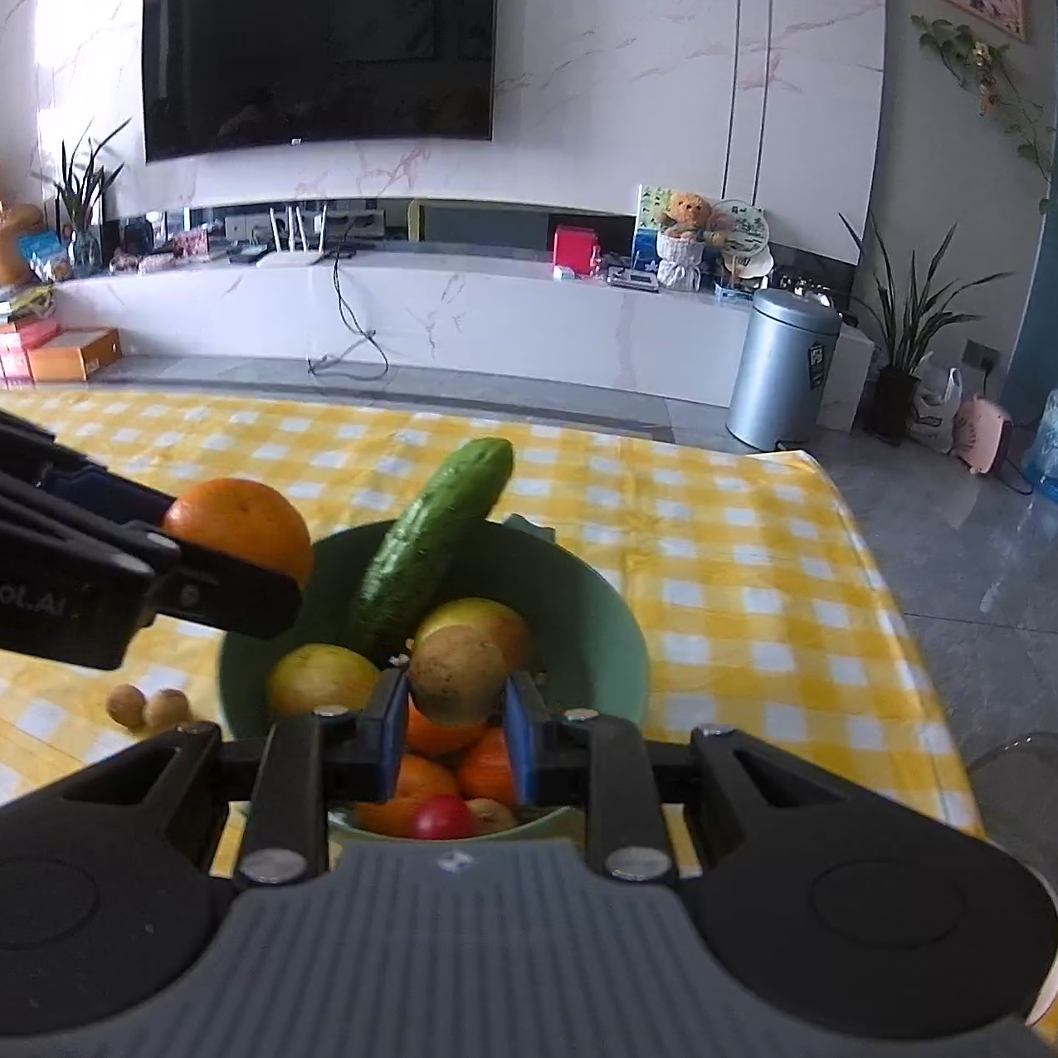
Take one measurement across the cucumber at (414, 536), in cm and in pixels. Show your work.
Actual span ≈ 3.6 cm
Opposite edges: (394, 523), (452, 559)
Span in pixels = √((452 - 394)² + (559 - 523)²) = 68 px
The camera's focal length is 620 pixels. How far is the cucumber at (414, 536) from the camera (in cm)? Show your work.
Distance = focal length · actual span / span in pixels = 620 · 3.6 / 68 = 32.8 cm
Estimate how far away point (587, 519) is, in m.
0.492
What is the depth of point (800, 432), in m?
1.449
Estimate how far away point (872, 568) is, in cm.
45.2
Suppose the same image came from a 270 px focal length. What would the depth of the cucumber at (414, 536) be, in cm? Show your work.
Distance = focal length · actual span / span in pixels = 270 · 3.6 / 68 = 14.3 cm
